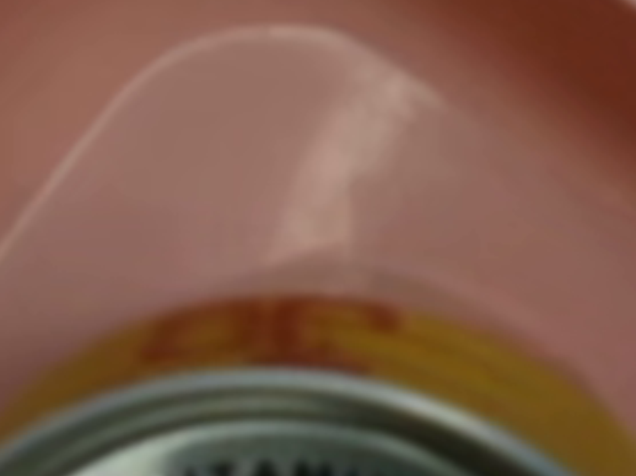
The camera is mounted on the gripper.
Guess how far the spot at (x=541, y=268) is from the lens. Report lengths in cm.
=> 18.7 cm
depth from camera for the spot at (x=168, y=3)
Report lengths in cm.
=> 19.4 cm
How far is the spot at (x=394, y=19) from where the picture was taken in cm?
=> 19.0 cm
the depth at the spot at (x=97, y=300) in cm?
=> 19.6 cm
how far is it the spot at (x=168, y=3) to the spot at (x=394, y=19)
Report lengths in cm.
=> 3.2 cm
